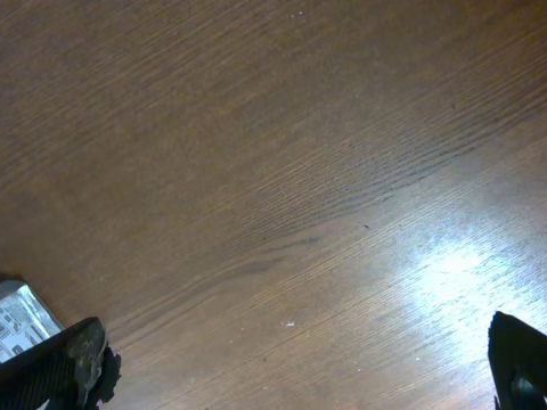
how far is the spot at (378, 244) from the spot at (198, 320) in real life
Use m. Around 0.179 m.
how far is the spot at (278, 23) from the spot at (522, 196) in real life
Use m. Around 0.264 m.
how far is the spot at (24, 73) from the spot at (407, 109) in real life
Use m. Around 0.309 m.
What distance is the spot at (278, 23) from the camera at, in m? It's roughly 0.290 m from the lens.
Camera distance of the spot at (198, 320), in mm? Depth: 343 mm.
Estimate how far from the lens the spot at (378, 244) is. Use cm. Depth: 33.3 cm.
